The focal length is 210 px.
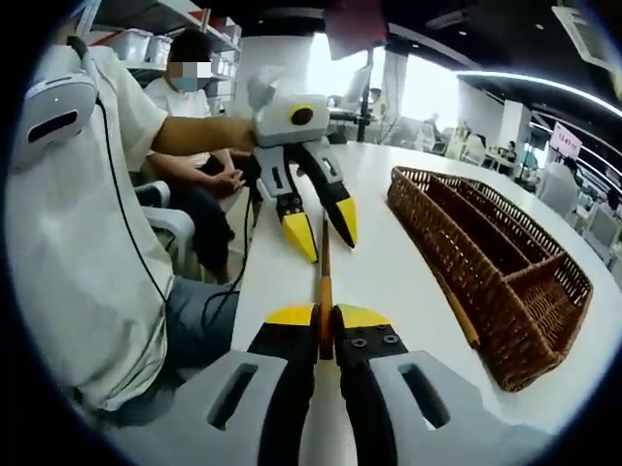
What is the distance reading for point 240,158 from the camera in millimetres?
963

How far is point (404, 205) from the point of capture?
0.271 meters

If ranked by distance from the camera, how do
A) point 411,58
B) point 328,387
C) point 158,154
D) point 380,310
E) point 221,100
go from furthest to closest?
point 411,58, point 221,100, point 158,154, point 380,310, point 328,387

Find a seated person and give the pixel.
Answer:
[189,126]

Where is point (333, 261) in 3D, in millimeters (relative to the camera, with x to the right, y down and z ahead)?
(11, 43, 194)

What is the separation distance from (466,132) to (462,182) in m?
4.171

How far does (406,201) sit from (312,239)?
152 millimetres

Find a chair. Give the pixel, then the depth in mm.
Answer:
[169, 229], 395 mm

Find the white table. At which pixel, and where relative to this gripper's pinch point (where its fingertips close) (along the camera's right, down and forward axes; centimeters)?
[388, 282], offset (5.0, 0.5, 4.9)

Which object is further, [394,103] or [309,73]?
[394,103]

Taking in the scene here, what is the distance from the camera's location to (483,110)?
3.552 m

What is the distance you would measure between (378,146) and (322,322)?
0.770 meters

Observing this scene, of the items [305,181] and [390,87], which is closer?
[305,181]

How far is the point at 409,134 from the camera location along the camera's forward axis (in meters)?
3.108

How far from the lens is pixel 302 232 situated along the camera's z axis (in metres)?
0.189

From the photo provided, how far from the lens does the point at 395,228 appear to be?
0.257 metres

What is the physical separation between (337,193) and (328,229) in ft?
0.162

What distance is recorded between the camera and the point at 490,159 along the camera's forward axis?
8.737 feet

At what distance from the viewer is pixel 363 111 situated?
884 millimetres

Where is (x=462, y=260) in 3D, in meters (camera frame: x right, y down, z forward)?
(0.129, 0.041, 0.154)

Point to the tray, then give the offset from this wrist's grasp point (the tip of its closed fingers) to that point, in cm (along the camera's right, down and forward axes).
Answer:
(490, 249), offset (19.7, -1.5, 6.2)

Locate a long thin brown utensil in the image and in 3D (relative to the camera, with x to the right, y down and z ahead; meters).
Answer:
[325,267], at (0.003, 0.042, 0.167)
